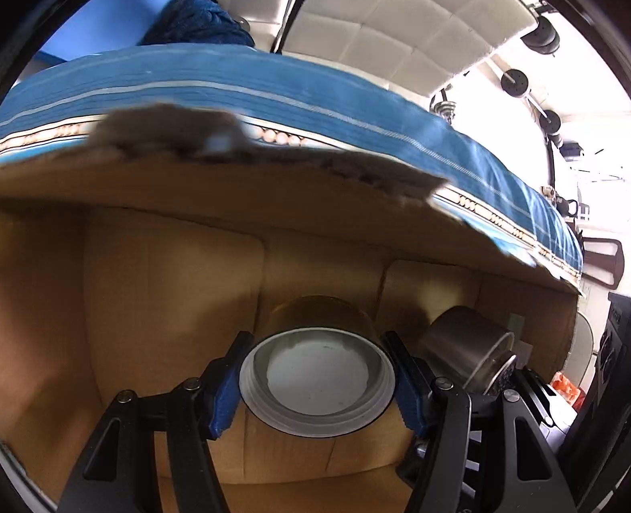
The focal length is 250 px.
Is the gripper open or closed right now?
The gripper is open, with its fingers apart on either side of a can.
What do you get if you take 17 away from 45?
28
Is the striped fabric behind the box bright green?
No, it's blue.
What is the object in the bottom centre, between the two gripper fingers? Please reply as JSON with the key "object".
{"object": "metal can"}
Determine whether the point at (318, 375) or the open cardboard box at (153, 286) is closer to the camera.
The point at (318, 375)
